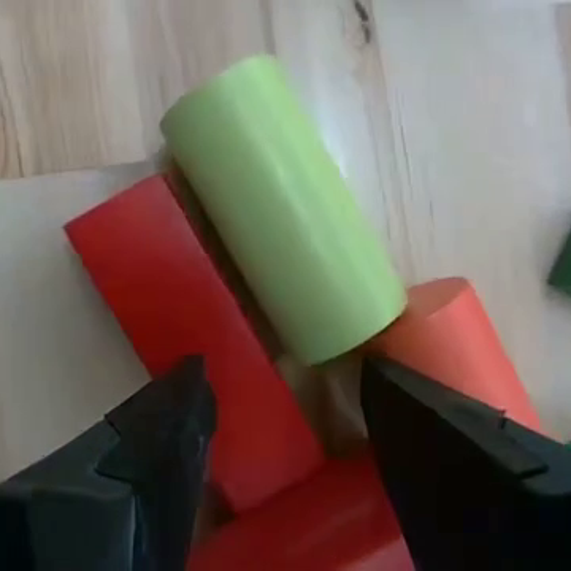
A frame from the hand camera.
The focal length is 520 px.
Question: Please work out how wide the lime cylinder @ (254,159) is.
Answer: 2.8 centimetres

Question: Give me a length estimate for the lime cylinder @ (254,159).
Answer: 5.9 centimetres

Question: Give me the range from the camera to the orange cylinder @ (441,340).
Answer: 10.4 centimetres

Question: How far away does the red bar @ (159,283) sit from the point where this was shot?
Answer: 10.9 centimetres

